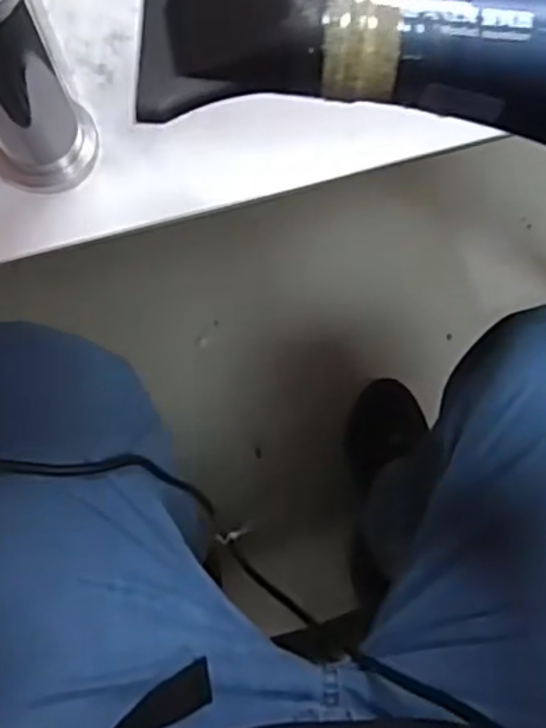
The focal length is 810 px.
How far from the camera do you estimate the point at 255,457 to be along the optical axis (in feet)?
3.476

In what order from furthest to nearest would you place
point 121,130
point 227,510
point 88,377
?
point 227,510 > point 88,377 > point 121,130

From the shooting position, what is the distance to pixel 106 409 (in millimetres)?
635

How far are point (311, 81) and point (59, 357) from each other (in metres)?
0.405

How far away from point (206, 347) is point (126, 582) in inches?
22.19

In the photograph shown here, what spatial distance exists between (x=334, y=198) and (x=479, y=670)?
2.446ft

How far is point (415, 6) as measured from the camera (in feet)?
0.788

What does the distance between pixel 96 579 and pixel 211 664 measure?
3.40 inches

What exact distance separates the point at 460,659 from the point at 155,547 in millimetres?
204

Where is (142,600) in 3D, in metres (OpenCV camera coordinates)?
(-0.081, 0.146, 0.530)

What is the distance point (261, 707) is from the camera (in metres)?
0.493

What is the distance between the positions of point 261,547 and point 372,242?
43.0cm

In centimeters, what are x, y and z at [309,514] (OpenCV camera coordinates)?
(4.7, 18.8, 106.0)

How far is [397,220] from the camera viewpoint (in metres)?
1.118

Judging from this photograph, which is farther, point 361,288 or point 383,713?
point 361,288

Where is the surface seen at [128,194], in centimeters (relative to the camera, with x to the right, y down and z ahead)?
(-7.0, -8.2, 38.6)

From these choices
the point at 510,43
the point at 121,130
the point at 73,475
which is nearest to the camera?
the point at 510,43

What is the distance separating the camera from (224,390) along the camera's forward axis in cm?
106.8

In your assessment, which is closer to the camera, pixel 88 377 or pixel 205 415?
pixel 88 377

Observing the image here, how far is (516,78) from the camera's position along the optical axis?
0.812 ft

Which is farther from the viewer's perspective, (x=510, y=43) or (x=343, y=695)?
(x=343, y=695)

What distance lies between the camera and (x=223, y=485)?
1.044 m

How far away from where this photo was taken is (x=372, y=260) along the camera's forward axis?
111.7cm
